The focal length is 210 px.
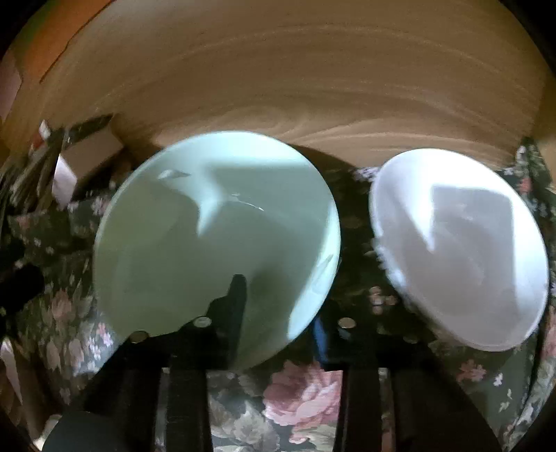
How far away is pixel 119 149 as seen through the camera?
16.7 cm

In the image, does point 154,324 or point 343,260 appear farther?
point 343,260

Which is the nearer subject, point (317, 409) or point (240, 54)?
point (317, 409)

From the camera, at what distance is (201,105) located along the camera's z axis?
0.472 feet

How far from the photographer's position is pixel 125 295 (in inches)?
4.16

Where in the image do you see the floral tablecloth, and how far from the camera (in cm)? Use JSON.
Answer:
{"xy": [302, 393], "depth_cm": 9.1}

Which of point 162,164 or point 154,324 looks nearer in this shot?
point 154,324

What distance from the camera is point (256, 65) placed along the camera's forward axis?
0.114 meters

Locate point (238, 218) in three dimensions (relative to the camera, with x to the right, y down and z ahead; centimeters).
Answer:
(-2.5, -0.9, 15.8)

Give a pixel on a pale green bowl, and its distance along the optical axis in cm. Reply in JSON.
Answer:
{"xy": [215, 236], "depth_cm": 15.4}

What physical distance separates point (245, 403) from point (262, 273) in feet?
0.271

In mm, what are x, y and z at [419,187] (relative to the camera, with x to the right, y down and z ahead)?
(101, -30, 120)

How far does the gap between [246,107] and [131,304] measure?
158mm

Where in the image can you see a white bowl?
(462,250)

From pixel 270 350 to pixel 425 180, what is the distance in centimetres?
14.2

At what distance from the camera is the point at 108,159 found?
15.5 centimetres

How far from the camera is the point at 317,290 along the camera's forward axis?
0.283ft

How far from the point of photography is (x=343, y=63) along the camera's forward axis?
0.104 meters

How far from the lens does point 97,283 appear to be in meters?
0.094

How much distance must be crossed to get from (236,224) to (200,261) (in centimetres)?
3.7
